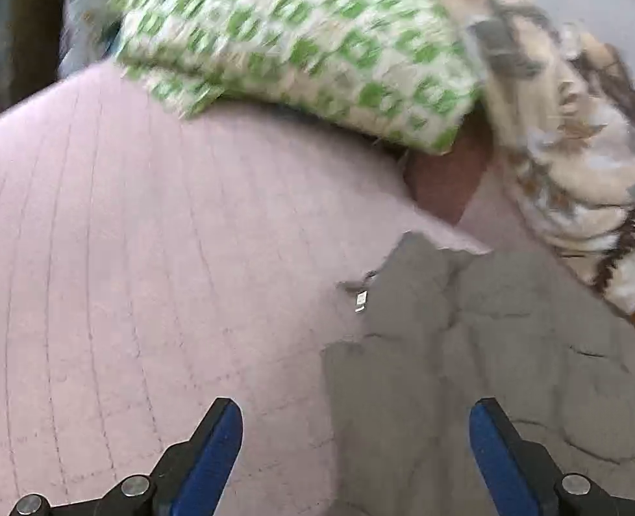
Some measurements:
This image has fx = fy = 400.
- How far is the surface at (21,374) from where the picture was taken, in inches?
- 8.4 inches
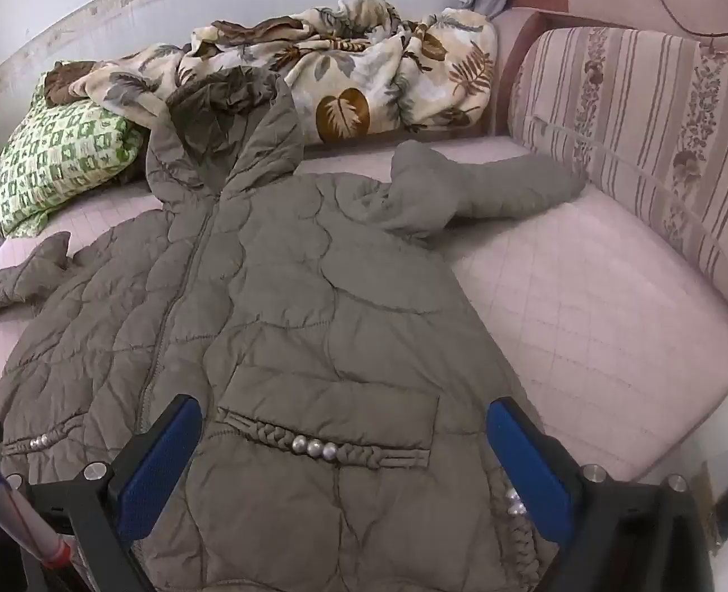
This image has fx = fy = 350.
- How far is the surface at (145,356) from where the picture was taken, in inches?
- 9.9 inches
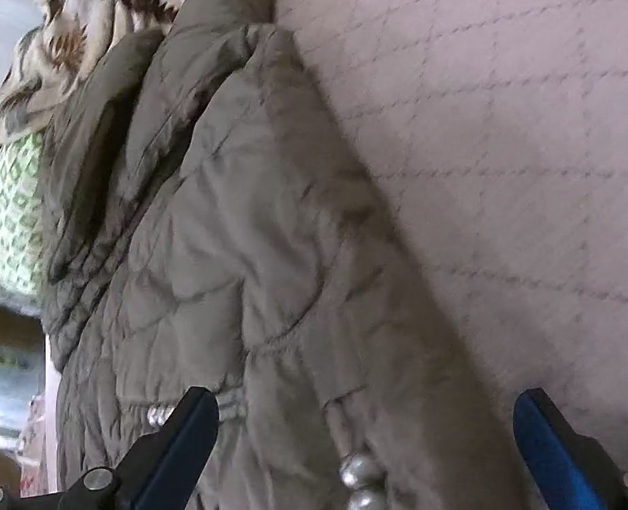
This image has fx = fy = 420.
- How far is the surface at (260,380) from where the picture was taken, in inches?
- 5.1 inches
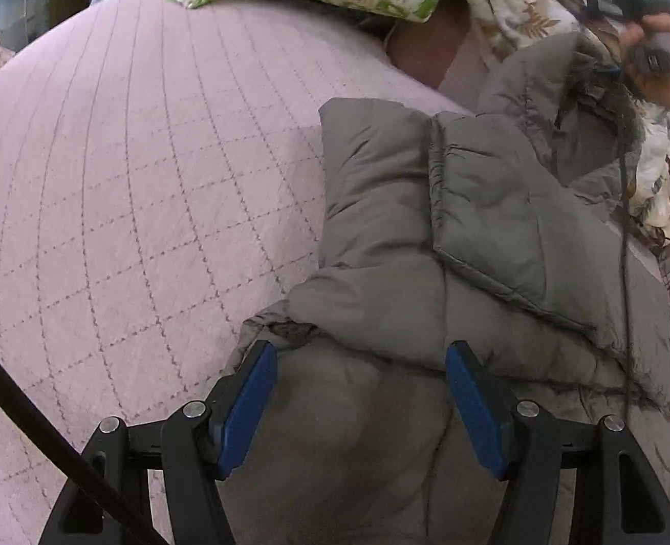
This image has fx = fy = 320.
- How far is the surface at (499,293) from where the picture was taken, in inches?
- 5.6 inches
